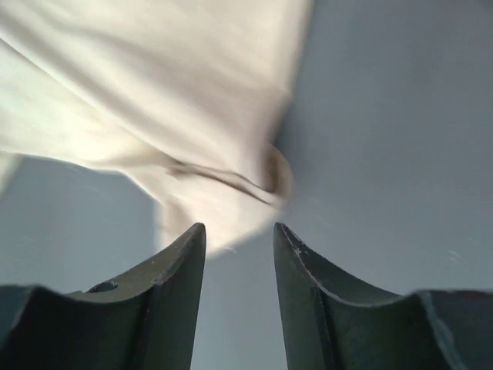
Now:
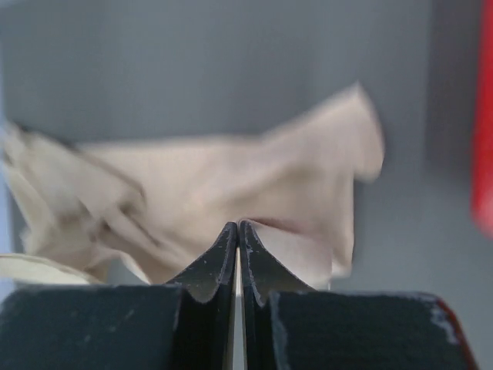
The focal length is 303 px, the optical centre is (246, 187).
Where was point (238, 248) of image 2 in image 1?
on the gripper
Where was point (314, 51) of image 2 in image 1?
out of view
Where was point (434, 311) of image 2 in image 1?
on the gripper
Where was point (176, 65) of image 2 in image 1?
out of view
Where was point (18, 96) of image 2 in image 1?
out of view
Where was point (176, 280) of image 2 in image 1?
on the gripper
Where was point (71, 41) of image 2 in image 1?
out of view
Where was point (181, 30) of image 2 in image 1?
out of view
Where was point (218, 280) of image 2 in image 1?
on the gripper
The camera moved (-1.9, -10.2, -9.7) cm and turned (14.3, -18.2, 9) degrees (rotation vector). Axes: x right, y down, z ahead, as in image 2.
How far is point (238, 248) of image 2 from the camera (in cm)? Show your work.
Same point in image 1: it moves with the camera, so can't triangulate
Depth ≈ 11.3 cm
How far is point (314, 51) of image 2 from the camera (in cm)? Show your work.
Same point in image 1: out of view, so can't triangulate
Depth ≈ 29.5 cm
